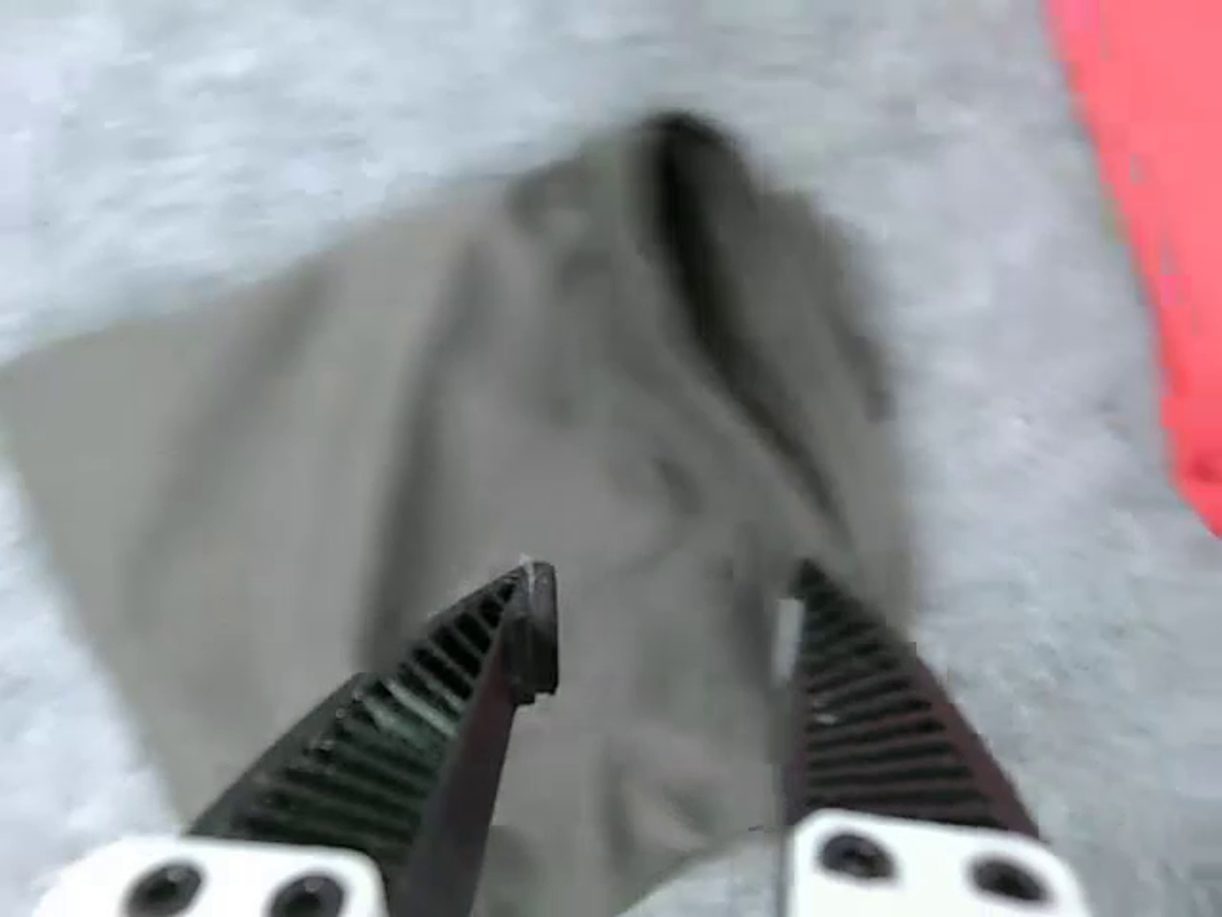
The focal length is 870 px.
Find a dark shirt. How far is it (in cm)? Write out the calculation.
Pixel: (575, 440)
Endpoints: (129, 708), (889, 413)
Size in the image = sqrt((889 - 129)^2 + (708 - 413)^2) = 815 px
True size ≈ 19.4 cm
Depth = focal length * true size / size in the image = 870 * 19.4 / 815 = 20.7 cm
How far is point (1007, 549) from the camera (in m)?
0.22
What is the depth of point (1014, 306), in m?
0.21
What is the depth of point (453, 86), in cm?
20.2
